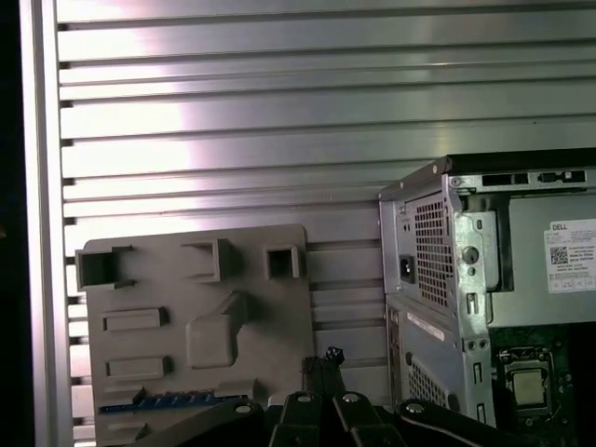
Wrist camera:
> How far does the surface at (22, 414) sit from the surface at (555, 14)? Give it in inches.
27.1
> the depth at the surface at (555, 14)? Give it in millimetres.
382
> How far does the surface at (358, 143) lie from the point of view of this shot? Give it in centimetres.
37.4
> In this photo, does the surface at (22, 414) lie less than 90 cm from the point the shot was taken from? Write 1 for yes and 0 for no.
1
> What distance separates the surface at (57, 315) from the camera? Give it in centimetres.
36.3
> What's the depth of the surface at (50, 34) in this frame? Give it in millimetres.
373
